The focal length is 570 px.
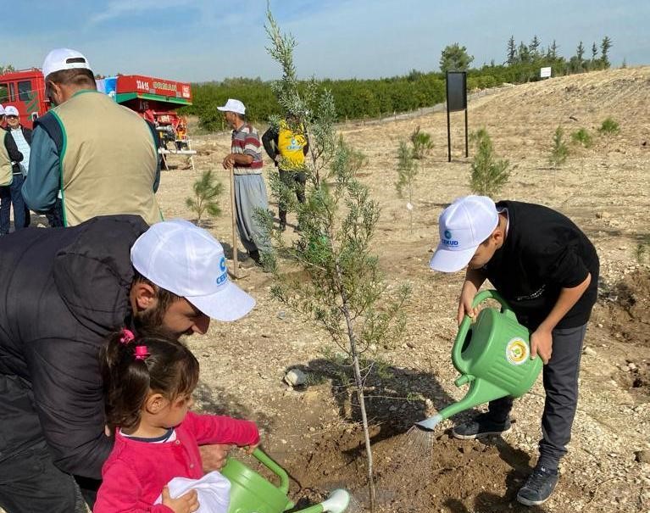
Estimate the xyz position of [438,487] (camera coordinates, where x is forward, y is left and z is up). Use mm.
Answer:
(2654, -527, -1071)

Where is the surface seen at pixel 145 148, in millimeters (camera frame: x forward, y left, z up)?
(2732, 859, 515)

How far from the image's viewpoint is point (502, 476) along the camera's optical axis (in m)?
2.68

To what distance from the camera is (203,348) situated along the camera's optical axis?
4.20 meters

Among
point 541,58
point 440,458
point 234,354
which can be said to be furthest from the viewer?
point 541,58

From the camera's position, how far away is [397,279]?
17.4 ft

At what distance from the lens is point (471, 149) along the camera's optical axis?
50.9 feet

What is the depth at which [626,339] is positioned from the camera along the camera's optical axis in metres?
4.02

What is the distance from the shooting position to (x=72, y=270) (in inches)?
50.6

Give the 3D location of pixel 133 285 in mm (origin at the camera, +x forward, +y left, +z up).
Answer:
(1357, 455, -68)

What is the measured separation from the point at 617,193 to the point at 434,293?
16.8 feet

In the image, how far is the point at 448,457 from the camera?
284 cm

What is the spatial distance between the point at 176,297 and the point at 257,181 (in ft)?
14.4

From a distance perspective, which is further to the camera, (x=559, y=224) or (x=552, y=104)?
(x=552, y=104)

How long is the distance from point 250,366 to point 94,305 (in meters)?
2.66

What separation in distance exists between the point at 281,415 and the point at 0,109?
6093 millimetres

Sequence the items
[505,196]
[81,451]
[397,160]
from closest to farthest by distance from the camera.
[81,451], [505,196], [397,160]

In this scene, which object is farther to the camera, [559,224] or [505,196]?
[505,196]

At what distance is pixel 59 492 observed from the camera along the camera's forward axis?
1730 mm

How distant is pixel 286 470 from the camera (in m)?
2.87

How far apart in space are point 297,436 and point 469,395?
1.22 metres

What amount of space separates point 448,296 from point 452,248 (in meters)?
2.74

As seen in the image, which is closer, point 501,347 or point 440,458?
point 501,347
